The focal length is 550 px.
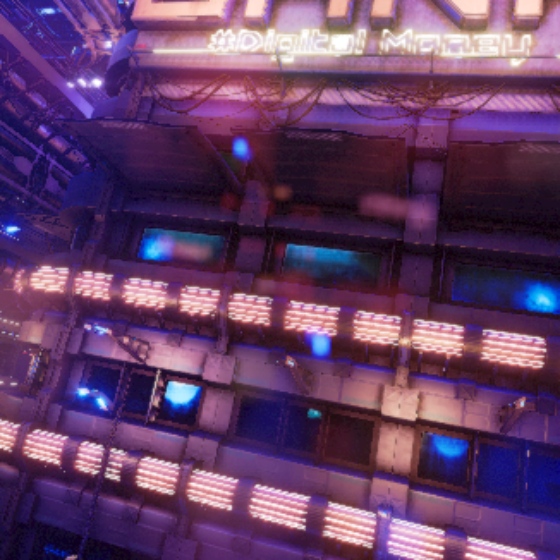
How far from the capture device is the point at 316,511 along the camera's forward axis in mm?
13506

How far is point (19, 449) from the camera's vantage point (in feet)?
51.4

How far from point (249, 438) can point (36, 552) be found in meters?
6.92

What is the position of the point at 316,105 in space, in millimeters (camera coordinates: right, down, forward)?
(1182, -5686, 17366)

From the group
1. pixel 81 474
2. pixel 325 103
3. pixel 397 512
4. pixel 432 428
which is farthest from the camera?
pixel 325 103

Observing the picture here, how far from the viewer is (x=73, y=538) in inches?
644

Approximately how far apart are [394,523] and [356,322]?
470 cm

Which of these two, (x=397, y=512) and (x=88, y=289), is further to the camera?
(x=88, y=289)

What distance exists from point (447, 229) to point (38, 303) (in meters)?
13.9

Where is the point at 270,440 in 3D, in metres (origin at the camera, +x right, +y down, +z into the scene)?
(-0.28, 4.40, 15.78)

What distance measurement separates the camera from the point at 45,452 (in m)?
15.5

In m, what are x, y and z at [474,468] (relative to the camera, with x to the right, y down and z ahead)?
(4.75, 4.53, 13.95)

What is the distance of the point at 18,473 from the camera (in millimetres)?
16542

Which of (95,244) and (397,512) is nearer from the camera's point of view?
(397,512)

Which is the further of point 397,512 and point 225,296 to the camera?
point 225,296

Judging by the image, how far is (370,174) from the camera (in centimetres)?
1392

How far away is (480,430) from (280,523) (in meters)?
5.37

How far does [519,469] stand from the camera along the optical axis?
14068mm

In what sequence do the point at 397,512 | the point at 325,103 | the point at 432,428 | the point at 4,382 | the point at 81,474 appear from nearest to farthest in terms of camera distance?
the point at 397,512 < the point at 432,428 < the point at 81,474 < the point at 325,103 < the point at 4,382

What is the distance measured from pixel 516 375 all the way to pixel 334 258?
230 inches

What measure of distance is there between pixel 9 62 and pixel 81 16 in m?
6.71

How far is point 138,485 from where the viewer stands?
14.9m

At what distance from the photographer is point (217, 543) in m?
14.7
